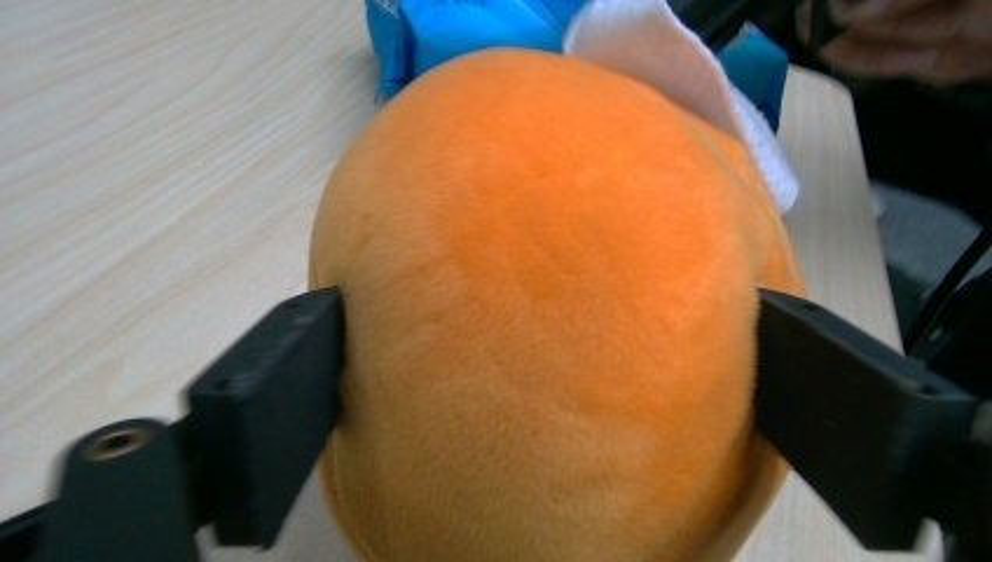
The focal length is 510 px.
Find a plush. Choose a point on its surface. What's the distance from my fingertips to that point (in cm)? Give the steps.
Where the fingertips would meet: pixel (539, 315), depth ~ 11.4 cm
Plush: pixel (539, 307), depth ~ 7.5 cm
Ahead = object depth - fingertip depth = 7.5 - 11.4 = -3.9 cm
Right of the fingertips ~ -0.3 cm
Down from the fingertips ~ -0.4 cm
Straight-line distance = sqrt(ahead**2 + right**2 + down**2) = sqrt((-3.9)**2 + (-0.3)**2 + (-0.4)**2) = 3.9 cm
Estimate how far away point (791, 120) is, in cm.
33.6
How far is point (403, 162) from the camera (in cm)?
8.7
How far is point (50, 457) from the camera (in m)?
0.137
